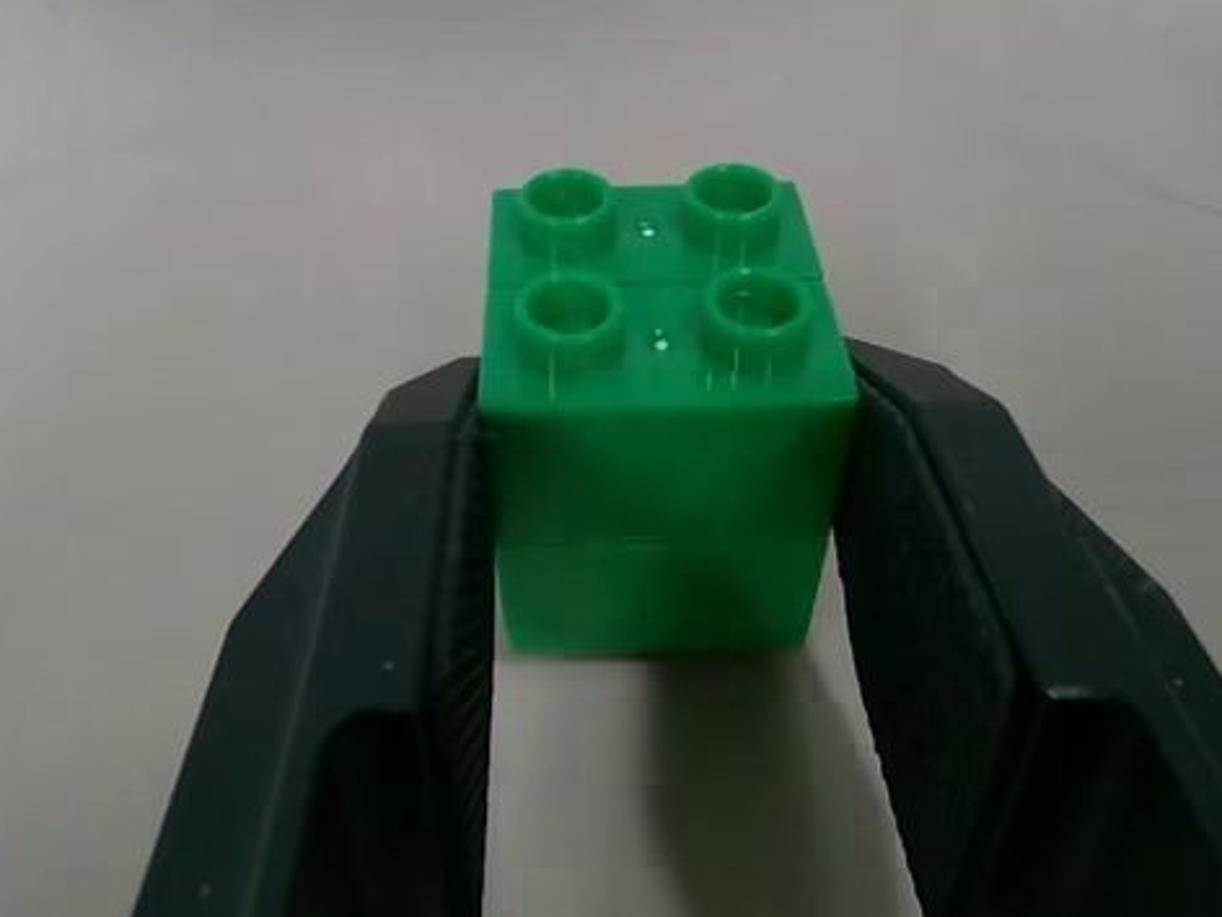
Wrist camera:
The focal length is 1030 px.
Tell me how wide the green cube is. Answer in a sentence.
The real-world width of the green cube is close to 1.2 inches.
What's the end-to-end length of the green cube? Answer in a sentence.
Judging from the image, the green cube is about 1.8 inches long.
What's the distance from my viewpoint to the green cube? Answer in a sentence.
From the lens, the green cube is about 3.3 inches away.
